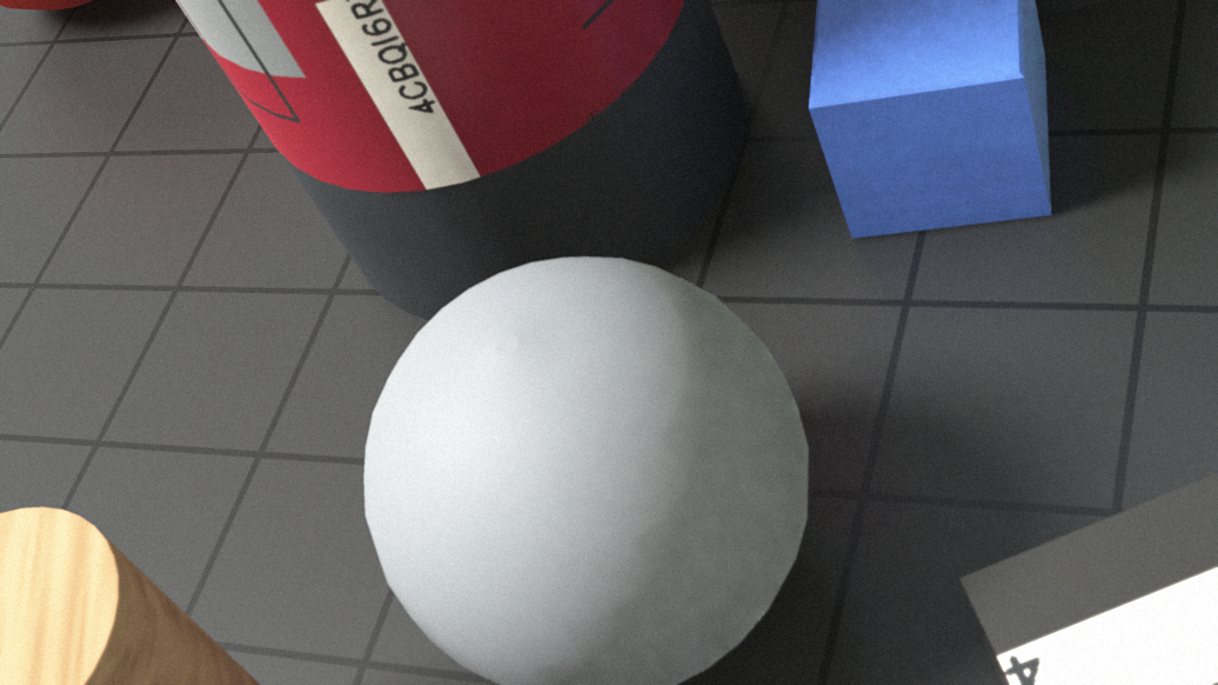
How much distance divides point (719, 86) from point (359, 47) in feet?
0.263

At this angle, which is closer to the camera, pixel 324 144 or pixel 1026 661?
pixel 1026 661

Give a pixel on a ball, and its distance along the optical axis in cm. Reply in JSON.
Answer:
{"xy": [586, 476], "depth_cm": 22.4}

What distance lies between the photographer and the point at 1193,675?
22.5 cm

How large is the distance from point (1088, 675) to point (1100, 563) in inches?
0.68

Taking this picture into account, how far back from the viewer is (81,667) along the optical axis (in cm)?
21.8

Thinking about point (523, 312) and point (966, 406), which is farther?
point (966, 406)

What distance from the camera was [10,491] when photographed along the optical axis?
34.5 cm

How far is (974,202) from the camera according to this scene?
30.1cm

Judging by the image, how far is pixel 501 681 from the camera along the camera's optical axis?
0.799ft

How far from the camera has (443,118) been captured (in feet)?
0.935

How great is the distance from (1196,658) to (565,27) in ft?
0.455

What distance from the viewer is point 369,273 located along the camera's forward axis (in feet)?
1.104

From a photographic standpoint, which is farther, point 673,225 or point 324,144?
point 673,225

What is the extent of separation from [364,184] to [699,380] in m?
0.096

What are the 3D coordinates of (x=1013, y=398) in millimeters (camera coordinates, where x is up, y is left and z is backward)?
(-9, -67, -281)

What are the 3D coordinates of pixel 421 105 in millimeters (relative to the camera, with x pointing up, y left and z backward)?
(39, 31, -282)

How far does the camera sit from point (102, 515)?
0.333 m
